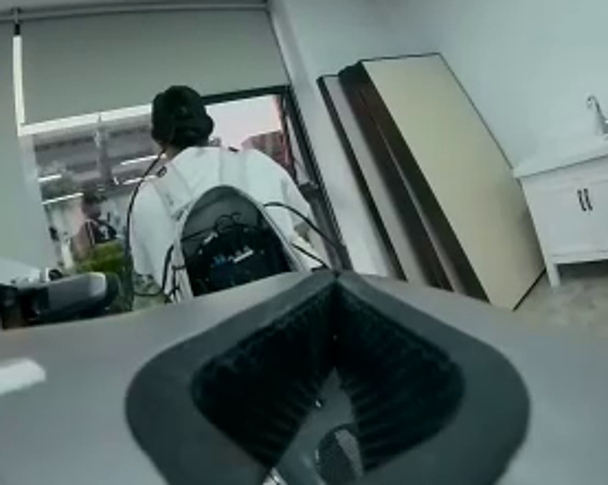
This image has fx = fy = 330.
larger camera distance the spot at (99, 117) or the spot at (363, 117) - The spot at (363, 117)
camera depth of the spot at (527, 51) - 176 centimetres
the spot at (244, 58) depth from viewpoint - 223 centimetres
